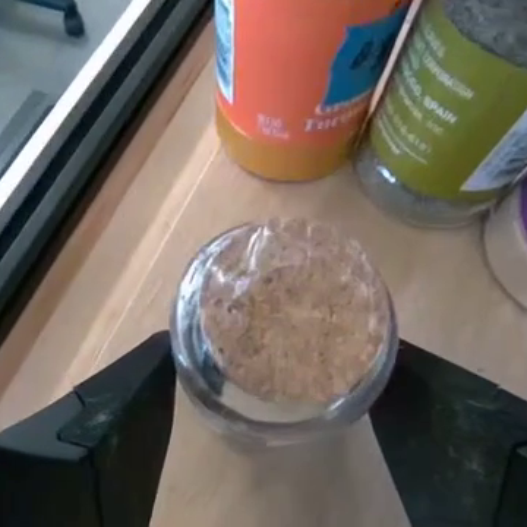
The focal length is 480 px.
Operator: Of the two upright gridlines in a rule-of-thirds overlay, which one, left or right, is more distant from the green-lidded jar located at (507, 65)?
A. left
B. right
Robot: A
Operator: To find the green-lidded jar in a copy of this photo rotated 180 degrees, should you look on the left or right?
A. right
B. left
Robot: B
